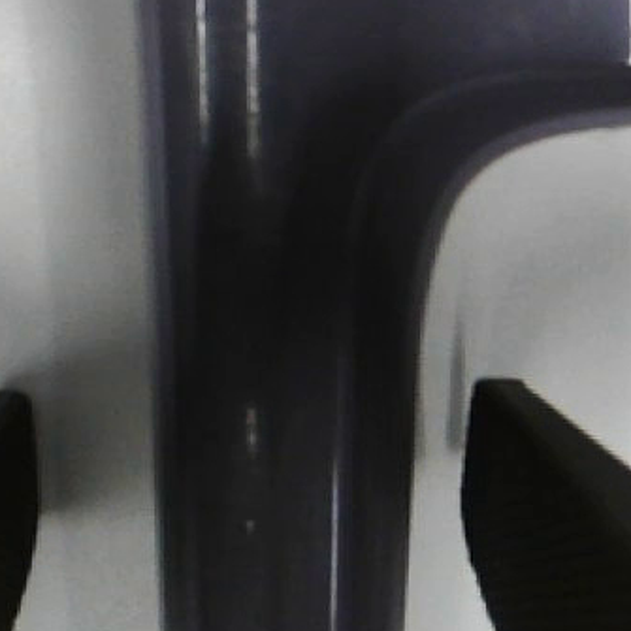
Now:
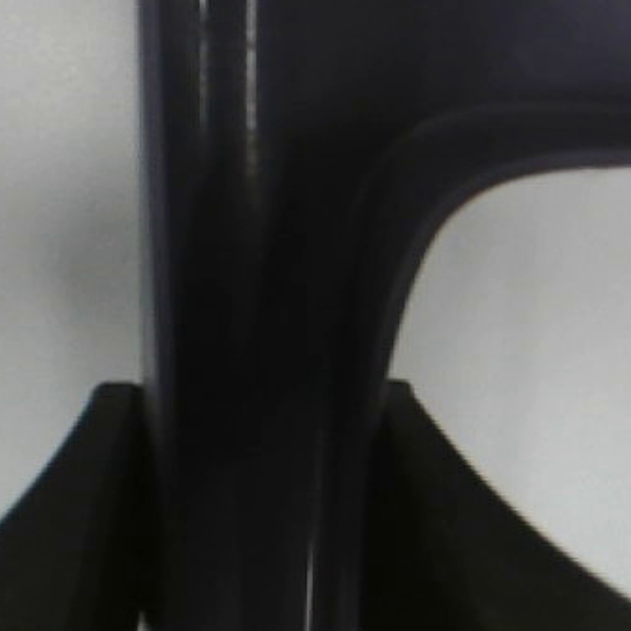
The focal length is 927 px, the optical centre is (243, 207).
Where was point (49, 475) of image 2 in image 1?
on the gripper
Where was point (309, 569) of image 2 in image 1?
moved
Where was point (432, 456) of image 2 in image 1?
on the gripper
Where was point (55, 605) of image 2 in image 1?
on the gripper
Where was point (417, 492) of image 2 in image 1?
on the gripper
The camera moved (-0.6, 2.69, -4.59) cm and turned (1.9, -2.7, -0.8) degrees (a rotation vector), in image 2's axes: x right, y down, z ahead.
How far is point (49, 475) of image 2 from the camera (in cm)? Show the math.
Same point in image 1: it moves with the camera, so can't triangulate
Depth by eye ≈ 9.3 cm
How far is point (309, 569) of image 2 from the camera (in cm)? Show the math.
Same point in image 1: it moved, so can't triangulate
Depth by eye ≈ 11.7 cm
